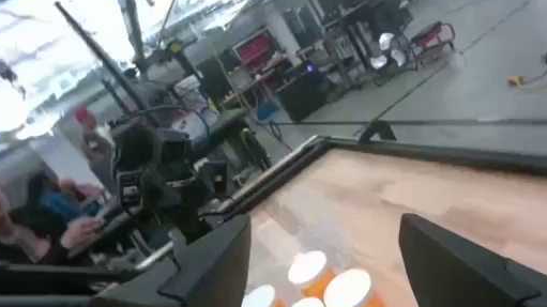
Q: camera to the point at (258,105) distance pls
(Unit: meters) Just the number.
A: 3.94
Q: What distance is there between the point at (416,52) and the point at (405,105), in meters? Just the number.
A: 0.87
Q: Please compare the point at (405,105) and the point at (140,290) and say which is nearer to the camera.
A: point at (140,290)
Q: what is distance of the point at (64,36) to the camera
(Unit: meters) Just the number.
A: 3.39
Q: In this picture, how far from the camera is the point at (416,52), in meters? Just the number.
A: 3.84
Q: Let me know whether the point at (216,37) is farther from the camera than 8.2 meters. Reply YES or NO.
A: NO
